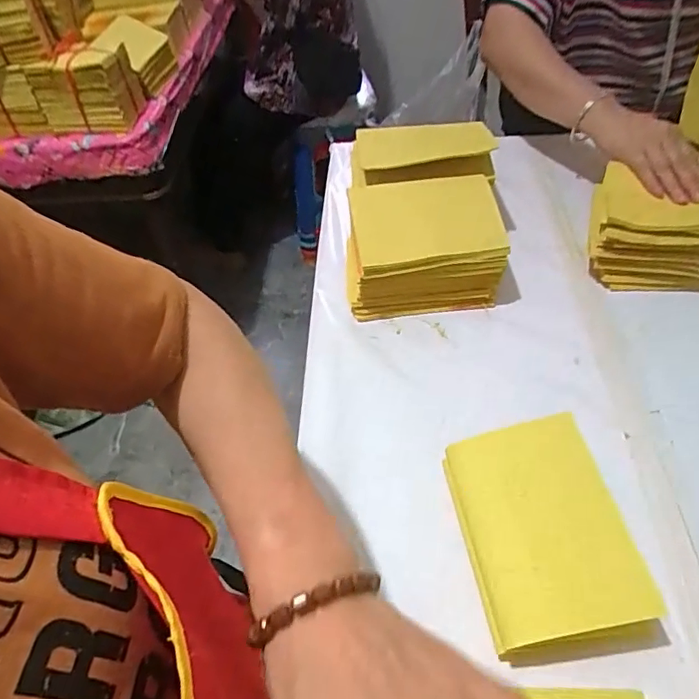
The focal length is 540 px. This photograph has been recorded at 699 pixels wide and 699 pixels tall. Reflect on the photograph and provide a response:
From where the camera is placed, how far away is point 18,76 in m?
1.077

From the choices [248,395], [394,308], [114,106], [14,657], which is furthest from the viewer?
[114,106]

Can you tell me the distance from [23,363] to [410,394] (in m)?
0.415

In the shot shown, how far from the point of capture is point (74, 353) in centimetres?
23.9

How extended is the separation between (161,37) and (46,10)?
0.269 m

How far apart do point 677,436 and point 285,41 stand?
1554mm

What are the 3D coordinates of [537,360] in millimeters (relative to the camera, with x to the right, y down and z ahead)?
(198, 12, 566)

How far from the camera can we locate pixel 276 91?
162.6 cm

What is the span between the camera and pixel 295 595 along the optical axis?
22.5cm

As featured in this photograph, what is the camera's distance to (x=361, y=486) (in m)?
0.563

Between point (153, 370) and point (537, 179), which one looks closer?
point (153, 370)

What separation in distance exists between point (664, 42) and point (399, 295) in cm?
70.9

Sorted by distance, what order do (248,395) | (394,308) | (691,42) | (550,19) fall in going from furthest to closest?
(691,42) → (550,19) → (394,308) → (248,395)

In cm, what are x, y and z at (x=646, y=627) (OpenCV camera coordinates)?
(21.1, 19.7, 38.0)

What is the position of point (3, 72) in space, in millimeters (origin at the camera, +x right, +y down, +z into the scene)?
(-685, -549, 1078)

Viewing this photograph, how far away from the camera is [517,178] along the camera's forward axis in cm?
82.0

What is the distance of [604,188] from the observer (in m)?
0.670

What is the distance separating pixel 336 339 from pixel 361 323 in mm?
35

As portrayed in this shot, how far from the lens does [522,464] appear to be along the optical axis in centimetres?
42.4

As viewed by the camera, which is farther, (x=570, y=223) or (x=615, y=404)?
(x=570, y=223)

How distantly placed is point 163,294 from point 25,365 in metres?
0.083

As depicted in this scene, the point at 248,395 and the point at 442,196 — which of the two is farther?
the point at 442,196

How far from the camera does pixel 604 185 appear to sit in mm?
669
